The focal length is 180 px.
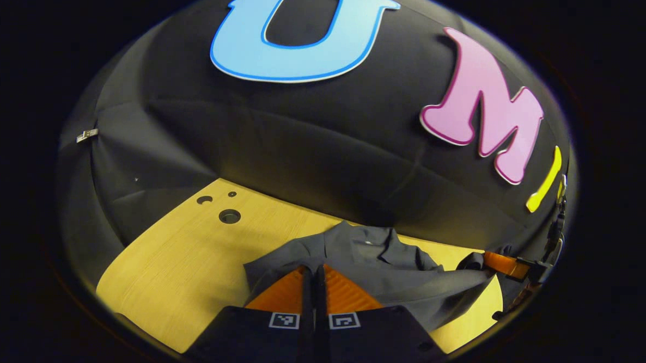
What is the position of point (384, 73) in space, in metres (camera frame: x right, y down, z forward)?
(0.095, -0.184, 0.202)

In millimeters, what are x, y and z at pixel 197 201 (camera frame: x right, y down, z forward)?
(-339, 58, 381)

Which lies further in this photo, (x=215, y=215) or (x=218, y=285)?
(x=215, y=215)

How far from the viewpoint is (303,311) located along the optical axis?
2.60 inches

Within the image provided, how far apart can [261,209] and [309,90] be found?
1.087ft

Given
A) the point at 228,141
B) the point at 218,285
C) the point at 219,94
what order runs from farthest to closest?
the point at 228,141
the point at 219,94
the point at 218,285

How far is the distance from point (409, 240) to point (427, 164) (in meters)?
0.282

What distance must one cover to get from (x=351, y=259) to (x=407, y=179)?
219 mm

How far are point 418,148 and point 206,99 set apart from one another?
43.2 cm

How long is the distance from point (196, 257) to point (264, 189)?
265mm

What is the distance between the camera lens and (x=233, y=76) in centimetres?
22.8

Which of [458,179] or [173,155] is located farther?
[173,155]

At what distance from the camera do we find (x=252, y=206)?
1.371ft

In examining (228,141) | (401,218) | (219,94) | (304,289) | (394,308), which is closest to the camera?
(394,308)

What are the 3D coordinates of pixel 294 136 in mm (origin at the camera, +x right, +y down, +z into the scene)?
(-51, -94, 305)

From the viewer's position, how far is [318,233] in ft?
1.293

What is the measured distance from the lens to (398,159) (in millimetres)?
290

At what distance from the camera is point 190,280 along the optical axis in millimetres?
186

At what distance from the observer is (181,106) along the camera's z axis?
0.286 m

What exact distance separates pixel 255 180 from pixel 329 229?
0.770ft

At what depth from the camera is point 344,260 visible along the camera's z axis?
1.076 ft

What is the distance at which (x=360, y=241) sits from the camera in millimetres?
386

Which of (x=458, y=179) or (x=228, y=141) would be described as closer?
(x=458, y=179)
